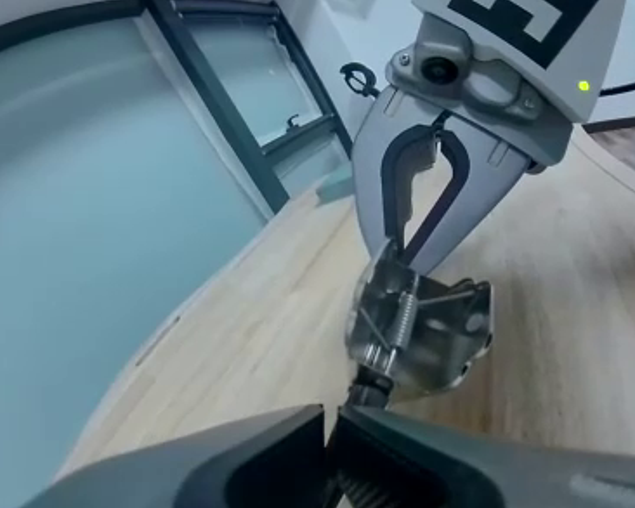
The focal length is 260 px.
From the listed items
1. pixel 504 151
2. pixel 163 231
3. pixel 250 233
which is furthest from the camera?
pixel 250 233

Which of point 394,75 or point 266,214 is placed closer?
point 394,75

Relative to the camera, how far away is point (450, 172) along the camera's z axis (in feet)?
1.306

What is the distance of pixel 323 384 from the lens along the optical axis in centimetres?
18.2

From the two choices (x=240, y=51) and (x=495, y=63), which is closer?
(x=495, y=63)

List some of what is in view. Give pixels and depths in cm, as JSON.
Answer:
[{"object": "metal clip", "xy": [434, 335], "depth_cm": 11.4}]

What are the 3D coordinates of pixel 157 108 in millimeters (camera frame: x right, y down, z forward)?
(-605, -560, 848)

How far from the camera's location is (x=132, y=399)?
0.979 feet

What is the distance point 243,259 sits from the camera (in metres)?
0.555

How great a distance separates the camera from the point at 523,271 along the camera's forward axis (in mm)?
169

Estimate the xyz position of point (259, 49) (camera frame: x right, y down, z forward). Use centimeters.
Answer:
(-34.0, -119.2, 130.8)

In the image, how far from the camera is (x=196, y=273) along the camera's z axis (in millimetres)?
902

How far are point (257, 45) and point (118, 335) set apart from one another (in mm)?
1608

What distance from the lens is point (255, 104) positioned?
4.065 ft

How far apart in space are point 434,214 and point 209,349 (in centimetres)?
30.5

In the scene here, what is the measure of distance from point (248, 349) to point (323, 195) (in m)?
0.400

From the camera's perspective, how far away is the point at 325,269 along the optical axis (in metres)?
0.328

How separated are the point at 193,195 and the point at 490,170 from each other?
1008mm
